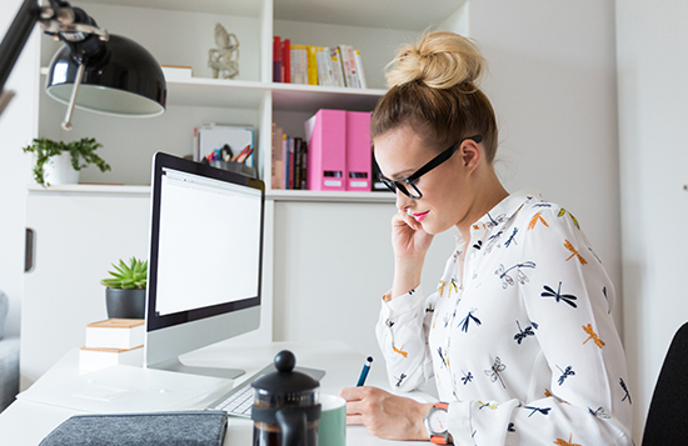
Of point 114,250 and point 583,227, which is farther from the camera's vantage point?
point 583,227

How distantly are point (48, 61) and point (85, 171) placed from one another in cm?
47

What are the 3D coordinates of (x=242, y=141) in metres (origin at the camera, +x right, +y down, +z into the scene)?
(-0.46, -0.37, 2.39)

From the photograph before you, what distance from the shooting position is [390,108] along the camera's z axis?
1068 mm

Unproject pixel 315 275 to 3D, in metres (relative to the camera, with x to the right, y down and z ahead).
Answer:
(-0.11, 0.21, 2.15)

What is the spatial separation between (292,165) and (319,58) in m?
0.49

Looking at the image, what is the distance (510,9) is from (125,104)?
189 centimetres

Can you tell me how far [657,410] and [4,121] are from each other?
2616 millimetres

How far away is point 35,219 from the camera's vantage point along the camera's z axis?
1913mm

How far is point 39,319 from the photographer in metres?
1.91

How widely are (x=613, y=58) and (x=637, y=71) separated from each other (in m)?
0.19

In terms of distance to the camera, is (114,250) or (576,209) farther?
(576,209)

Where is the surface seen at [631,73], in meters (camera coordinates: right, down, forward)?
(1.27, -0.67, 2.37)

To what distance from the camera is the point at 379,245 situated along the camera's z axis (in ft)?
7.21

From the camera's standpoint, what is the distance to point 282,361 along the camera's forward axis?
0.50 meters

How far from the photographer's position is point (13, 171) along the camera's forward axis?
238 cm

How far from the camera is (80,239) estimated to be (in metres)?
1.95

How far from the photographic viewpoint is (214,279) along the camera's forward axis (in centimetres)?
116

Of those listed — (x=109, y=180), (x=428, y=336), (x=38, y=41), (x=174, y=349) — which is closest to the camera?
(x=174, y=349)

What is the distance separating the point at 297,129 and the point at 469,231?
5.05 feet

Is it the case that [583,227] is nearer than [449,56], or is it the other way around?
[449,56]

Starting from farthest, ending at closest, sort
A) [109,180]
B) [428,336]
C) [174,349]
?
1. [109,180]
2. [428,336]
3. [174,349]

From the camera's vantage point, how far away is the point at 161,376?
3.27 ft
